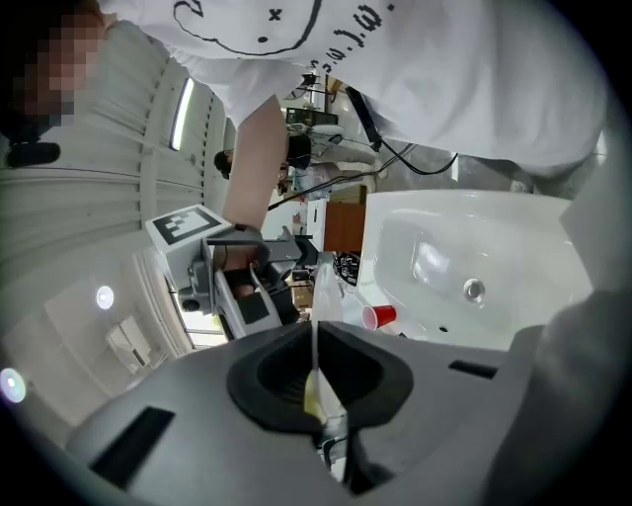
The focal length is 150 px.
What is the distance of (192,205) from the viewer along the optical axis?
8.092 ft

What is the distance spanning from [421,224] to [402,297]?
0.677 feet

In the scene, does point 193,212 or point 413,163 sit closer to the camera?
point 193,212

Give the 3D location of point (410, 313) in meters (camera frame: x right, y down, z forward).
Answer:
(0.251, 0.166, 0.331)

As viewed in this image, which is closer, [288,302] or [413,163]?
[288,302]

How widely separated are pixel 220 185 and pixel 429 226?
3.94 metres

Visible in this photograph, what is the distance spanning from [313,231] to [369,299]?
0.97m

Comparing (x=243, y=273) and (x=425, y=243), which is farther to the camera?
(x=425, y=243)

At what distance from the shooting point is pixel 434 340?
0.792 ft

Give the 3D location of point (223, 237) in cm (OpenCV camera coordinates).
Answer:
(-7.5, -1.0, 11.4)

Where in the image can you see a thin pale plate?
(316, 341)

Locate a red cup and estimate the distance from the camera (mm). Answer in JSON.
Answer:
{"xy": [378, 317], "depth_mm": 349}

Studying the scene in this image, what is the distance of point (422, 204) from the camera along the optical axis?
0.31m

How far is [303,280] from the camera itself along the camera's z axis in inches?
151.99

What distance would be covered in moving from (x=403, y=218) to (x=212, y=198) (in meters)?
3.92

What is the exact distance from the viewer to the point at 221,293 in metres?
0.10

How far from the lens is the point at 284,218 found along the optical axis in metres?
3.51

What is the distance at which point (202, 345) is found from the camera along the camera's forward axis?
4.27 meters

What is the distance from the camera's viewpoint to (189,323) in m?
3.97
